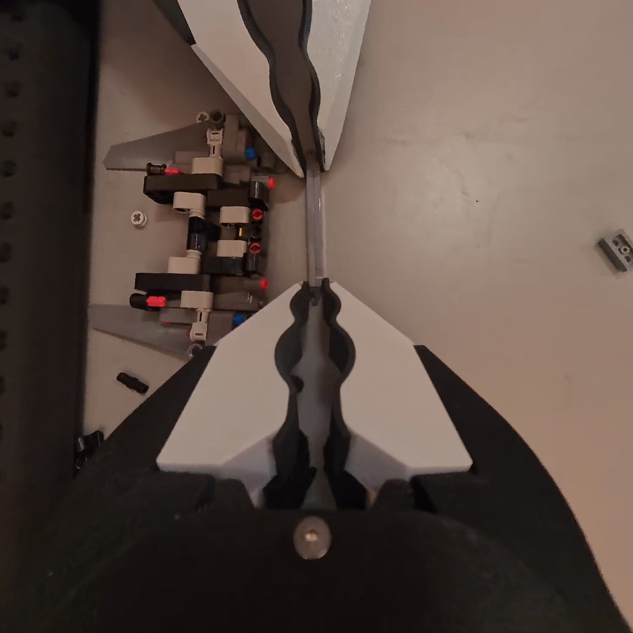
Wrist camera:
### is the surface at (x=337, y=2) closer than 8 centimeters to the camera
No.

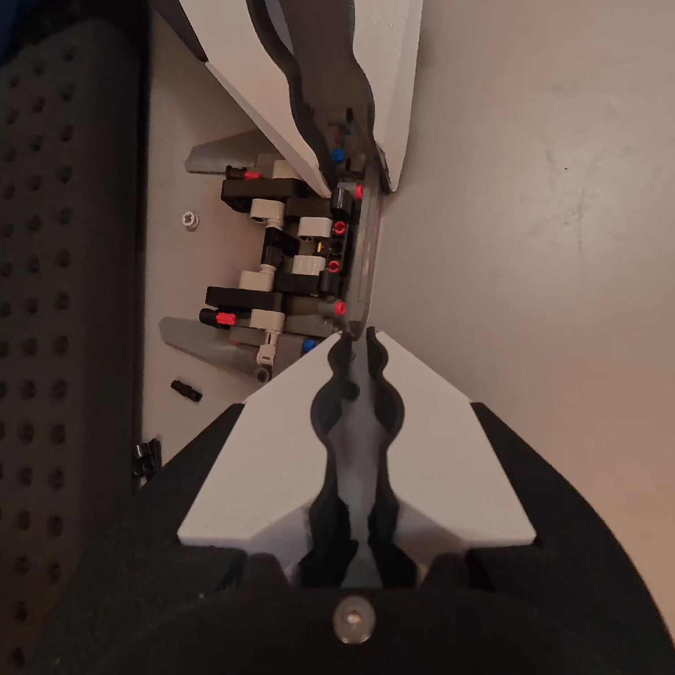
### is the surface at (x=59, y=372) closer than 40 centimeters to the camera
Yes.

